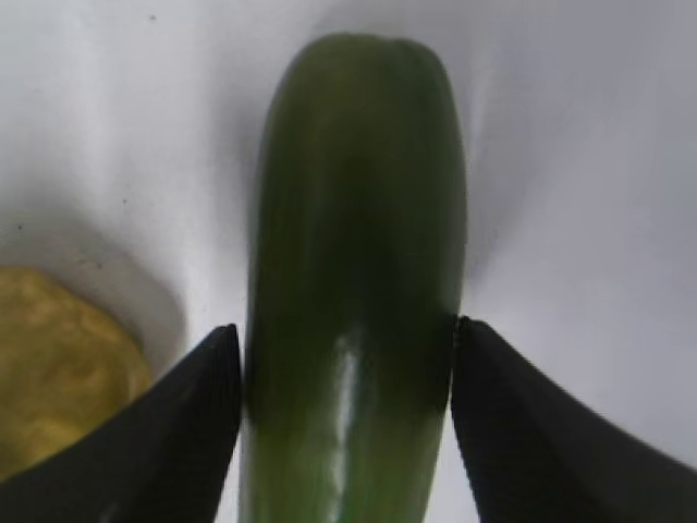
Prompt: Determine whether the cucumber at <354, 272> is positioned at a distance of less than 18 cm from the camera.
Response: Yes

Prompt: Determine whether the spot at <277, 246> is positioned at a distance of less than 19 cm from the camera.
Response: Yes

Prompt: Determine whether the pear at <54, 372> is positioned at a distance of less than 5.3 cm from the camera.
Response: No

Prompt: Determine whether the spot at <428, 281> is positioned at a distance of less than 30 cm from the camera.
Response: Yes

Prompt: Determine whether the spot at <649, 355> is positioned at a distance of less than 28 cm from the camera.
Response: Yes

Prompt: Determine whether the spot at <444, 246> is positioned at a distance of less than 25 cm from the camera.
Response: Yes

